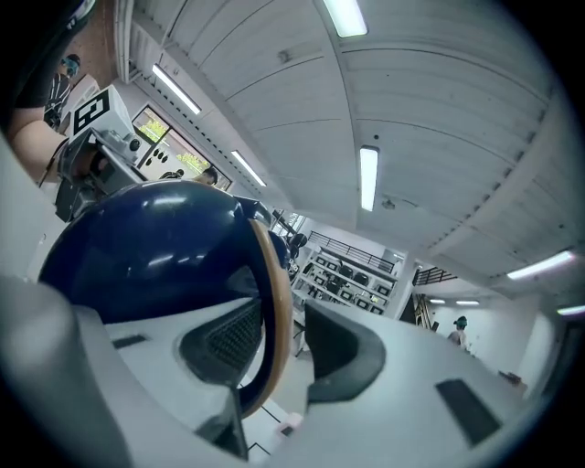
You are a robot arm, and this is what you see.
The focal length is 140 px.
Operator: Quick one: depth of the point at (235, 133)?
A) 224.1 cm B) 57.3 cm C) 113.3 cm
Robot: A
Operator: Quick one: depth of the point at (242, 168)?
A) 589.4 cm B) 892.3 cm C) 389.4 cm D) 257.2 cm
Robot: C
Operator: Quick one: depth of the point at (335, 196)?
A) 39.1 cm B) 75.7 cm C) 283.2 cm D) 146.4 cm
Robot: C
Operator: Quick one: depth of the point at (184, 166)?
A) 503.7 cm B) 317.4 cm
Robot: B
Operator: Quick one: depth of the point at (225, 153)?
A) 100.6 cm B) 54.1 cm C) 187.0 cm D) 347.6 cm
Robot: D
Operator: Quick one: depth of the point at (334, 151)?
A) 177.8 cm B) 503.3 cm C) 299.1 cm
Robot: A
